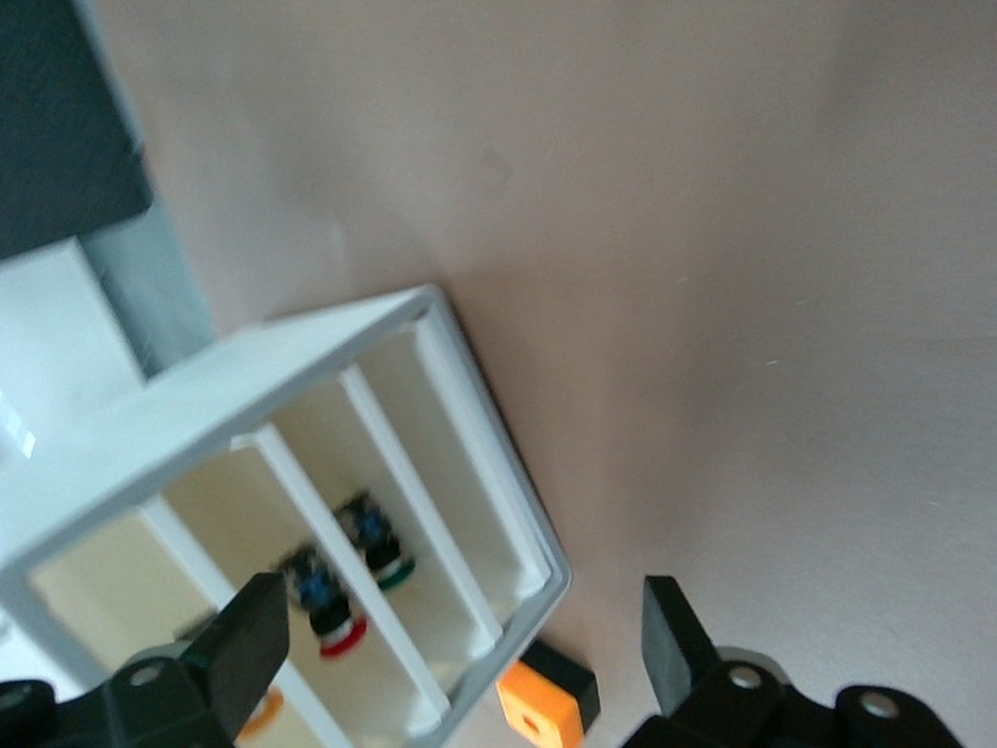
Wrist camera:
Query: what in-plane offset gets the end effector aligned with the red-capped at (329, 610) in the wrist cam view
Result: Left 11.6cm / down 12.7cm.
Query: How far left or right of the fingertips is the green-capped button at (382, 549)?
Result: Left 9.5cm.
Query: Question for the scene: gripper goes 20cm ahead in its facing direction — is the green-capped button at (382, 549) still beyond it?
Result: Yes.
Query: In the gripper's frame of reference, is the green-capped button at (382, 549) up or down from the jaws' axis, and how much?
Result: Down 11.4cm.
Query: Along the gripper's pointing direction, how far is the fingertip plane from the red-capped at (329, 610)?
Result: About 26.1cm.
